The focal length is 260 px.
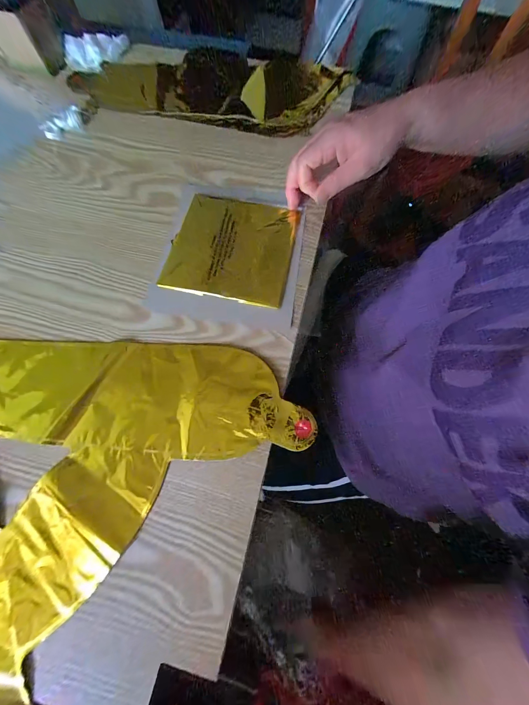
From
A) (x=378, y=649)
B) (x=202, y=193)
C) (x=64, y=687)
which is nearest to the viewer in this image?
(x=64, y=687)

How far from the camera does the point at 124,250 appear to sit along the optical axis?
31.9cm

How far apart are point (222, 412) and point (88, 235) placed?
28.7cm

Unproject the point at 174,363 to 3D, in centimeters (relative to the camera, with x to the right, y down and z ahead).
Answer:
(-9.4, 1.1, 27.1)

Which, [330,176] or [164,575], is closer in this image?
[164,575]

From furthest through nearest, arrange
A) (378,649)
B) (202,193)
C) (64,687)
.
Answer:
(202,193) → (378,649) → (64,687)

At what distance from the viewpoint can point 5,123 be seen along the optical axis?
0.405 meters

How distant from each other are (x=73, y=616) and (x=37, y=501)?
9.1 centimetres

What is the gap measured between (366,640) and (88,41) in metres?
0.901

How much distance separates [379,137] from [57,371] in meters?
0.412

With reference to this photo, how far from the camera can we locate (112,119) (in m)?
0.392

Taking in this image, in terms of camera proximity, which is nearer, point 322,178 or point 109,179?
point 322,178

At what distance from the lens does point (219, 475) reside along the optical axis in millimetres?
238

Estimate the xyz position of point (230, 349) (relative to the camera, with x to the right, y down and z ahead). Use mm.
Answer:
(-36, -4, 273)

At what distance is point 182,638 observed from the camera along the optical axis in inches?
8.04

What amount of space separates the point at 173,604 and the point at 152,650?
1.17 inches

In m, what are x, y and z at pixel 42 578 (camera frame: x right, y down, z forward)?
(-0.177, 0.178, 0.215)

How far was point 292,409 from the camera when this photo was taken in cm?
24.8

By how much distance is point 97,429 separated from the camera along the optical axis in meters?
0.252

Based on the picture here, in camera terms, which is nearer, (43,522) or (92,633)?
(92,633)

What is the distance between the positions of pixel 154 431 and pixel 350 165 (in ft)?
1.114

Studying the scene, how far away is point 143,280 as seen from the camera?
30.4 cm

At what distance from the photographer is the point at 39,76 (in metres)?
0.422
